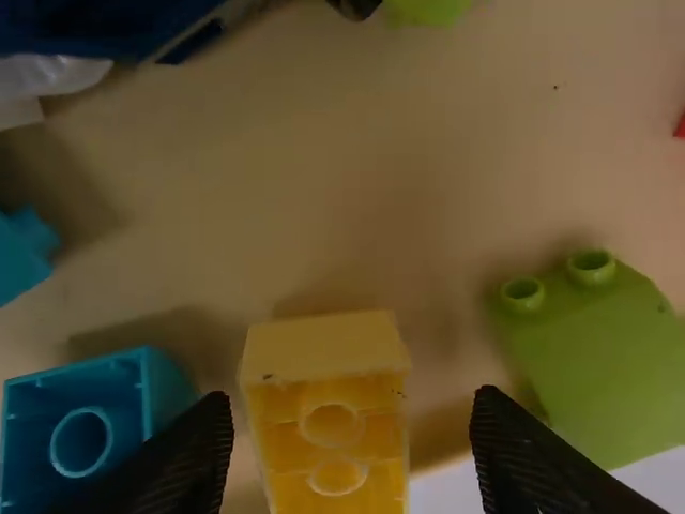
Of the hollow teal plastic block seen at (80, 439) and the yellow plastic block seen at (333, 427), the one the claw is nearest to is the yellow plastic block.
